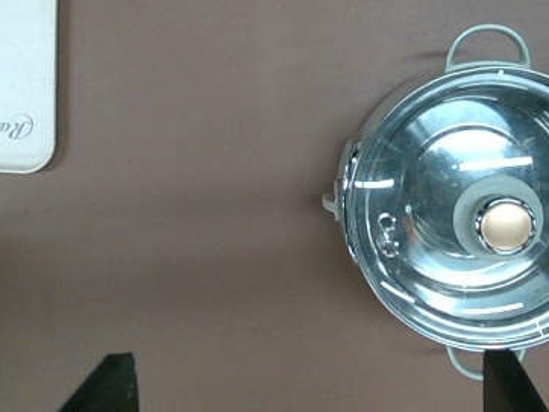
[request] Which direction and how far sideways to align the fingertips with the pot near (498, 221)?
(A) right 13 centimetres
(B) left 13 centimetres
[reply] (A) right 13 centimetres
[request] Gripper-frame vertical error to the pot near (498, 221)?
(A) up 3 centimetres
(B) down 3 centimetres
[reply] (B) down 3 centimetres
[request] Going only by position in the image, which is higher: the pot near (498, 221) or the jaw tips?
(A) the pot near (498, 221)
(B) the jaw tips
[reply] (A) the pot near (498, 221)
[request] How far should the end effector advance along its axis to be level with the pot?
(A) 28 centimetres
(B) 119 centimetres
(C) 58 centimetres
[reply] (A) 28 centimetres
